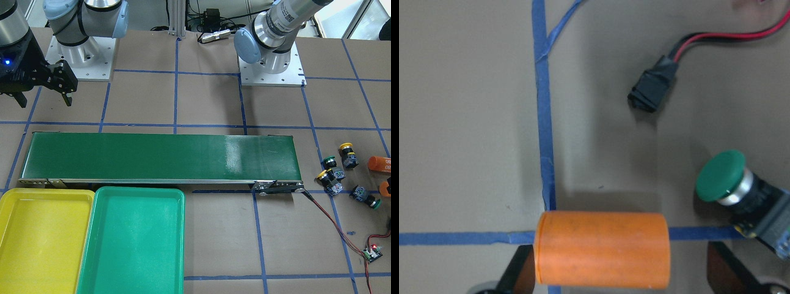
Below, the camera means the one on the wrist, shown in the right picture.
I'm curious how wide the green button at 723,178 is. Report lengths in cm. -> roughly 3.8 centimetres
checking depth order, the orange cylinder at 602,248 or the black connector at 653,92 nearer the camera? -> the orange cylinder
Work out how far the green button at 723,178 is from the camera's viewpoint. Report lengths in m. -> roughly 0.173 metres
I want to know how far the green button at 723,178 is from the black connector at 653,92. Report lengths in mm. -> roughly 70 millimetres
